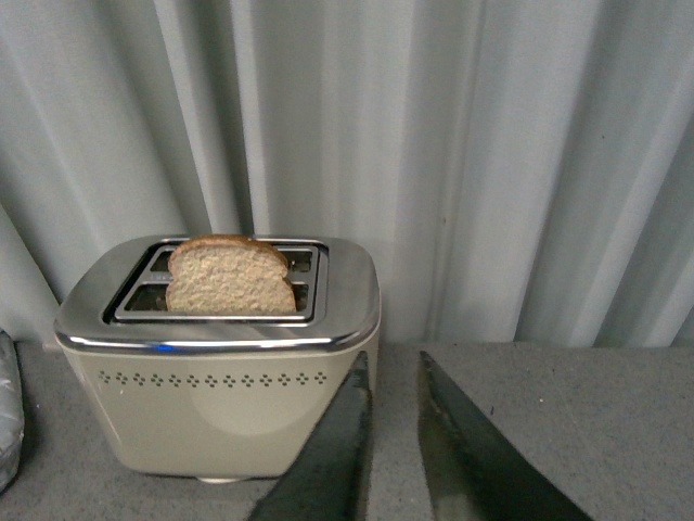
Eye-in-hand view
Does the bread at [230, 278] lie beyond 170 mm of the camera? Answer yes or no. Yes
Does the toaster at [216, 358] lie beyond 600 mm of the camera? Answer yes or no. No
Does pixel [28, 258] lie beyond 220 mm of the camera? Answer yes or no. Yes
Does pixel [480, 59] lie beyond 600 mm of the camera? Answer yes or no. No
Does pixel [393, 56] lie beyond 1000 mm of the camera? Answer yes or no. No
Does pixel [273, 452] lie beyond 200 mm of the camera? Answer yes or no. Yes
